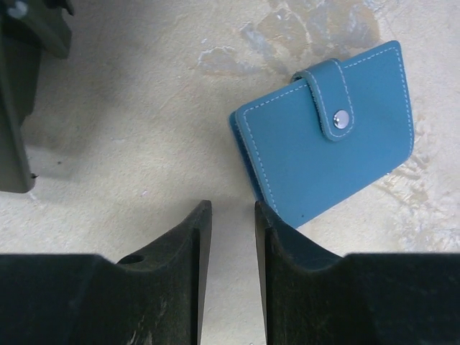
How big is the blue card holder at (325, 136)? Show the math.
Actual size ≈ 10.0 cm
Edges: (250, 178), (406, 85)
Size in pixels = √((406 - 250)² + (178 - 85)²) = 182 px
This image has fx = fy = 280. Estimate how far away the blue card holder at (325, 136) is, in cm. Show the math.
Depth = focal length · actual size / size in pixels = 280 · 10.0 / 182 = 15.4 cm
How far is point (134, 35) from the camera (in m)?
0.125
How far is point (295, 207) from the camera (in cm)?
14.9
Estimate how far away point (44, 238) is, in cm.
12.8
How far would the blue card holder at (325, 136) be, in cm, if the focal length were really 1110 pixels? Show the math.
Depth = focal length · actual size / size in pixels = 1110 · 10.0 / 182 = 61.0 cm
